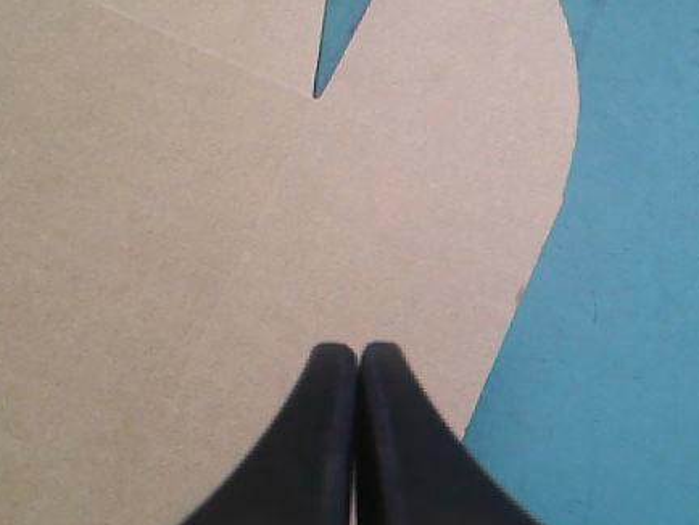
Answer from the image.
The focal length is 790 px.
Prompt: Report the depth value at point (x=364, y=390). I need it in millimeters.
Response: 103 millimeters

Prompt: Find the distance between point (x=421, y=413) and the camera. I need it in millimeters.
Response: 98 millimeters

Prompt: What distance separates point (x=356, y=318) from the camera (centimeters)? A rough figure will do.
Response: 29 centimeters

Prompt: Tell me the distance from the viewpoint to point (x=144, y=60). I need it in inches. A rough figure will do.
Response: 12 inches

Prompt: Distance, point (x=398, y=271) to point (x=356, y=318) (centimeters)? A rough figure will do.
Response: 2 centimeters

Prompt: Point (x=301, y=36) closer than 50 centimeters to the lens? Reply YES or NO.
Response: YES

